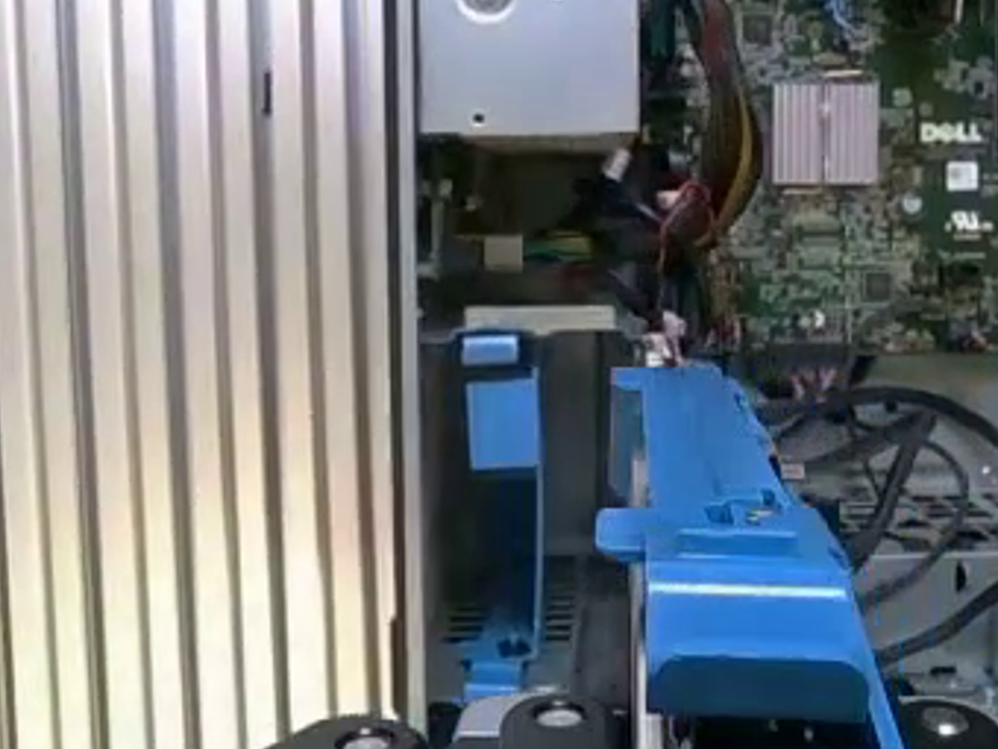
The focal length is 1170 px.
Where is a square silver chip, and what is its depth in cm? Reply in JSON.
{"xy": [829, 124], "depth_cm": 48.4}
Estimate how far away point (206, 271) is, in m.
0.505
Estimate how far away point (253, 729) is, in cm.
51.7
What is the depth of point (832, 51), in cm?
48.7
